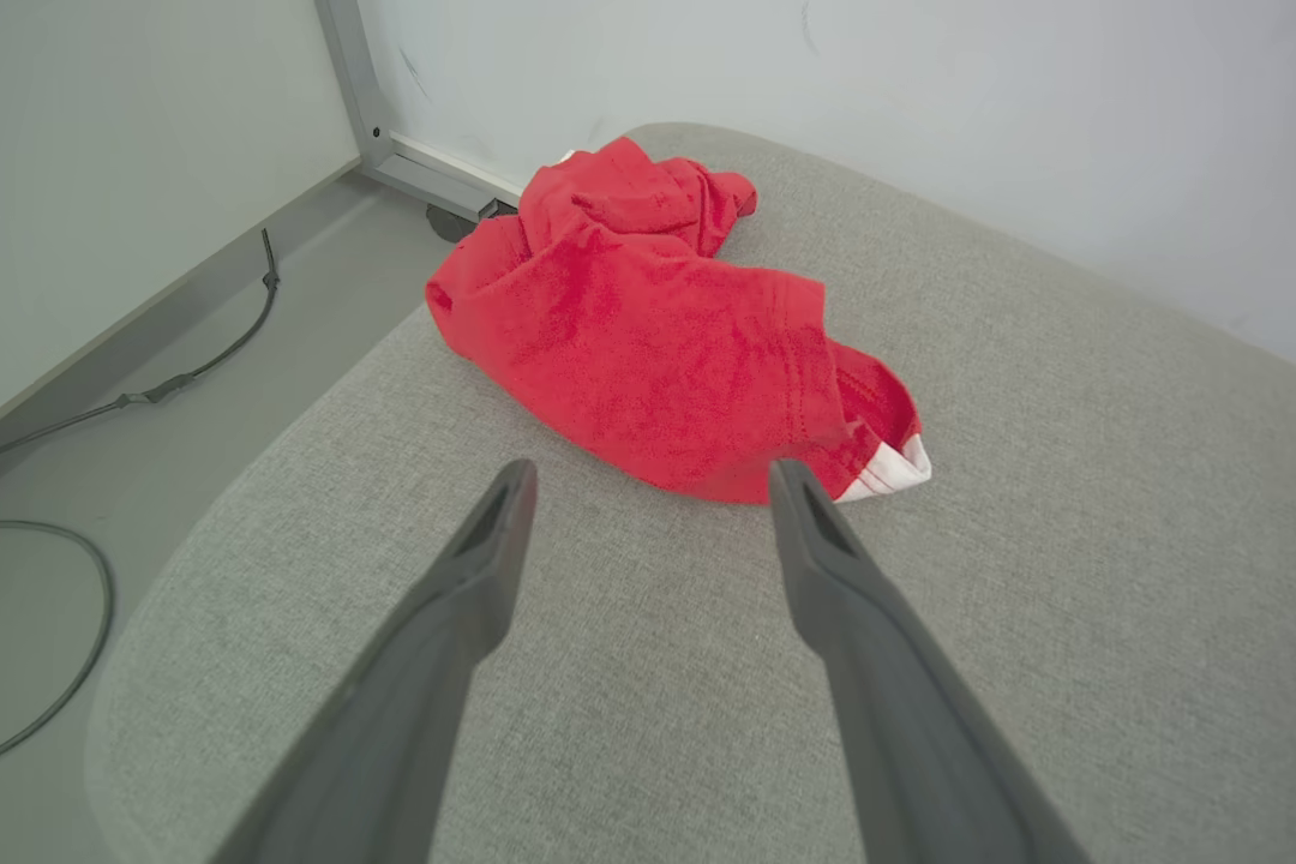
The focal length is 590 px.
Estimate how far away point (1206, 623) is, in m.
0.213
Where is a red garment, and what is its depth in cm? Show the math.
Location: (655, 346)
Opposite edges: (576, 443), (797, 276)
Apparent size = √((797 - 576)² + (443 - 276)²) = 277 px
True size ≈ 9.9 cm
Distance from the camera = focal length · true size / apparent size = 590 · 9.9 / 277 = 21.1 cm
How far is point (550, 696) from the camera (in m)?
0.193
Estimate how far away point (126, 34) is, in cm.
46.0
